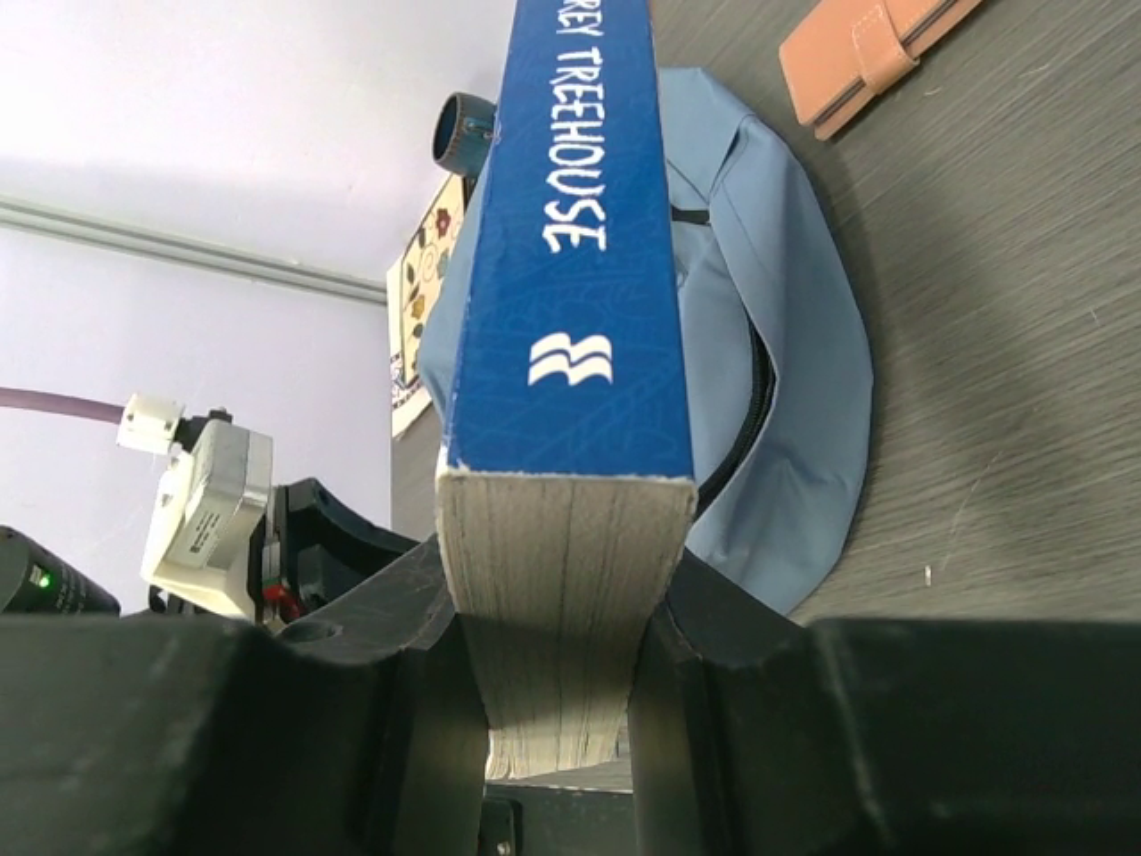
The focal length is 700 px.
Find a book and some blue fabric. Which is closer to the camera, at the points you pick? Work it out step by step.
Book: pixel (564, 477), depth ~ 6.9 cm
Blue fabric: pixel (762, 259), depth ~ 32.8 cm
Depths: 6.9 < 32.8
Answer: book
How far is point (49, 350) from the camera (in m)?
0.867
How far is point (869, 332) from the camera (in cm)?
35.2
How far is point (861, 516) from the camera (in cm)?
34.2
